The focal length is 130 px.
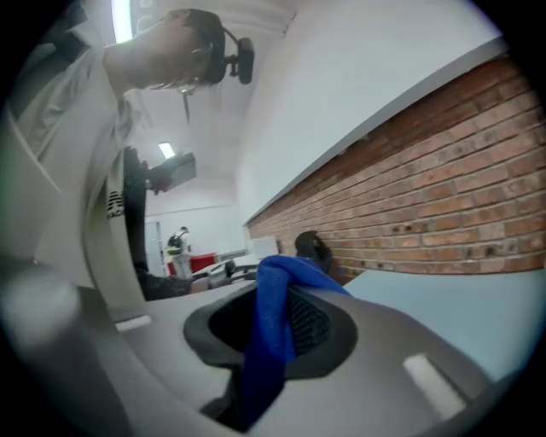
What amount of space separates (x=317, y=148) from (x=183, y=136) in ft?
8.171

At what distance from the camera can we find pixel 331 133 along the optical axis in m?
0.538

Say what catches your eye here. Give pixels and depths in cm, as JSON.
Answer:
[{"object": "cloth", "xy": [271, 317], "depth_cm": 8.2}]

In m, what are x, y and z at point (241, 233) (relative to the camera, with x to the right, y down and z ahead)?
(-0.948, 0.418, 3.710)

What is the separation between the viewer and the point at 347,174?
0.655m

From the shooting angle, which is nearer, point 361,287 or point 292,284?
point 292,284

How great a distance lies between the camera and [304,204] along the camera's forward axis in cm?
107.2

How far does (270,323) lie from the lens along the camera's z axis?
0.080 m

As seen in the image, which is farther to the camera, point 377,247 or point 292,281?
point 377,247

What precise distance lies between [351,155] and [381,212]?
0.339 metres

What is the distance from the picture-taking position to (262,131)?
1.269 meters

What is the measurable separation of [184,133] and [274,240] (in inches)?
95.02

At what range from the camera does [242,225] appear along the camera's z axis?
3518mm

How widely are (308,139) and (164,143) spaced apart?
8.570 feet

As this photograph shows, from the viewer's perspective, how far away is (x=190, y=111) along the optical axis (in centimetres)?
142.5

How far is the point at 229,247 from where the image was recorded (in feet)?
11.640

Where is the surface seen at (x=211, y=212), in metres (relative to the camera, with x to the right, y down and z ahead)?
(-1.843, -0.184, 3.617)

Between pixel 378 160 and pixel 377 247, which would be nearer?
pixel 378 160
